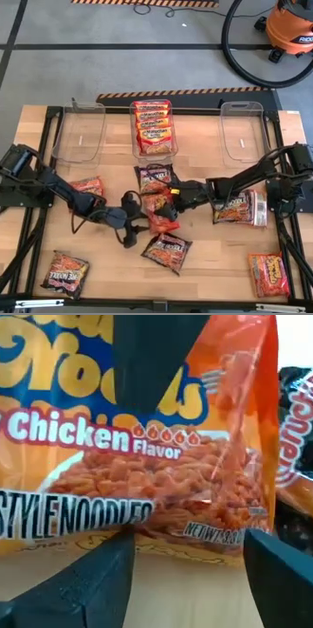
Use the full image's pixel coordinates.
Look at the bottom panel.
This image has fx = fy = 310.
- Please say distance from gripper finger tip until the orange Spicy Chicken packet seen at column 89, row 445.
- 1.9in.
